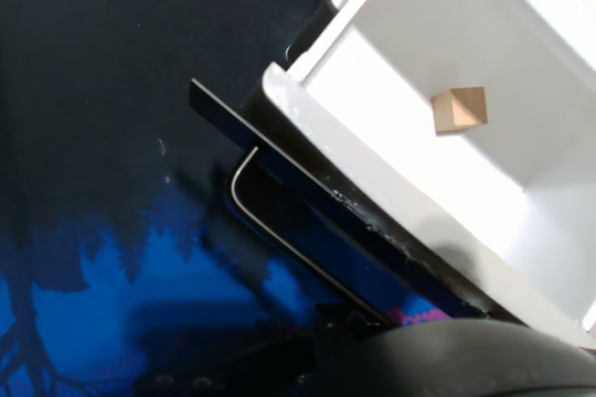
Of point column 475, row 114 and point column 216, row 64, point column 216, row 64 is lower.
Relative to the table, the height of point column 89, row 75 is 0.0 cm.
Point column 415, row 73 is 9.4 cm above the table.
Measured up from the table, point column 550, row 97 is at 14.9 cm.
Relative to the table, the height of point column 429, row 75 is 9.9 cm.
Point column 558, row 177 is 12.2 cm above the table.
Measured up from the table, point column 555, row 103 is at 14.9 cm.
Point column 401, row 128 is 8.6 cm above the table.
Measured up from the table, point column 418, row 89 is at 8.7 cm.
